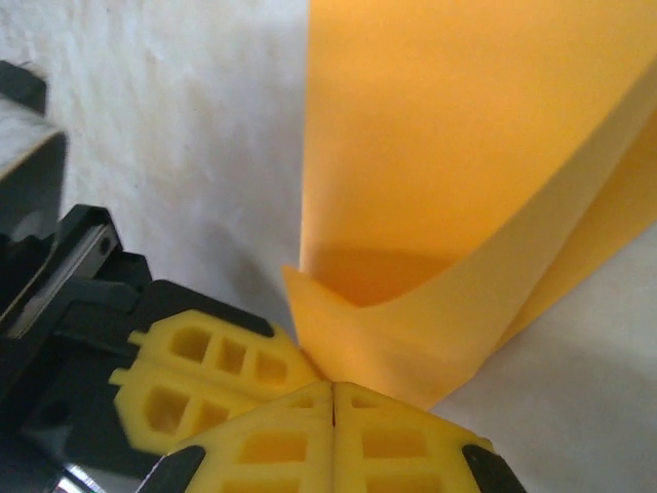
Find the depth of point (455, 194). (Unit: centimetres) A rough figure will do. 8cm
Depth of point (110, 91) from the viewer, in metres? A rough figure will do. 0.21m
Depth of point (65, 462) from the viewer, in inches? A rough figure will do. 3in
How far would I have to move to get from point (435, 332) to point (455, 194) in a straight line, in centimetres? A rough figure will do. 3cm
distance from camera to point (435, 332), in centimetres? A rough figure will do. 8cm
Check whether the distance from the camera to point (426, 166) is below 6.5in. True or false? true
